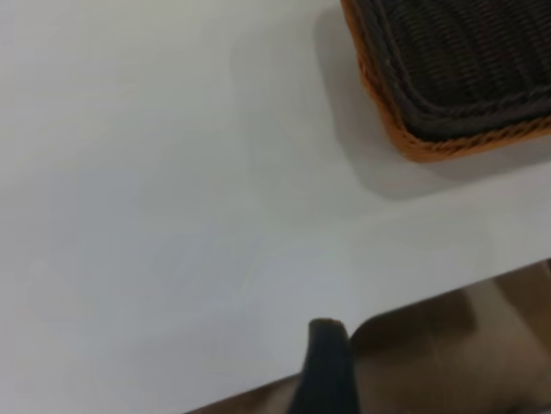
farther object (pixel [9, 397] | pixel [522, 328]) ... Pixel [522, 328].
distance between pixel [522, 328] and the black basket at [476, 53] ... 89.8 cm.
depth order pixel [230, 74] vs pixel [147, 345] - farther ... Pixel [230, 74].
depth of the black basket at [476, 53] ... 53.4 cm.
pixel [58, 175] depth from viewpoint ... 54.6 cm.
range to pixel [354, 22] ... 49.2 cm.
pixel [120, 171] observed depth ... 54.9 cm.
dist pixel [354, 22] to pixel [9, 397] ... 41.8 cm.
